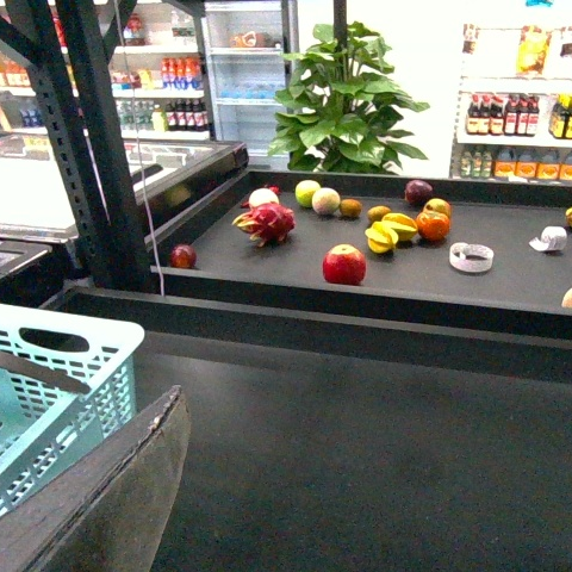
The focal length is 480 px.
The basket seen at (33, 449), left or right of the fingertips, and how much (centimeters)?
left 28.1 centimeters
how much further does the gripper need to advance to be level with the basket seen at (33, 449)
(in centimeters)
21.9 centimeters
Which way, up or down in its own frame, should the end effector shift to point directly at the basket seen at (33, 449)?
down
